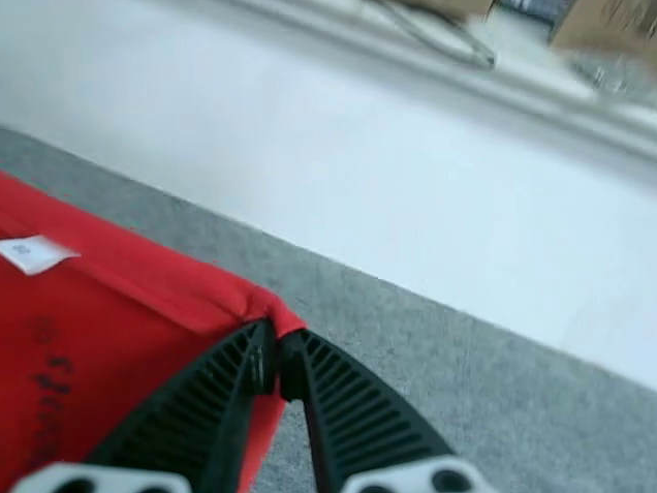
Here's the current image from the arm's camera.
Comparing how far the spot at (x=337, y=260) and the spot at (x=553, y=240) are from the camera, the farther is the spot at (x=337, y=260).
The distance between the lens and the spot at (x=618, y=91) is 39 centimeters.
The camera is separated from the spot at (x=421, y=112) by 43 centimeters.
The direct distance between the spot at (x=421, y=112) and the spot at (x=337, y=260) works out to 20 centimeters.
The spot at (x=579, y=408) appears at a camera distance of 47 centimeters.
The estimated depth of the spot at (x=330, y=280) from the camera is 51 centimeters.
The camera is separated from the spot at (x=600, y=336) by 52 centimeters.
